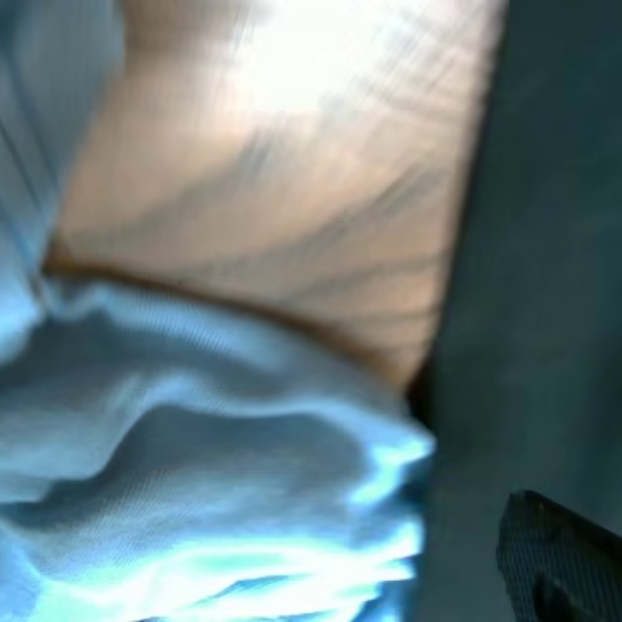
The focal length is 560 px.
From the TCP, which is closer: the black garment @ (x=600, y=396) or the blue garment @ (x=177, y=456)?
Answer:
The blue garment.
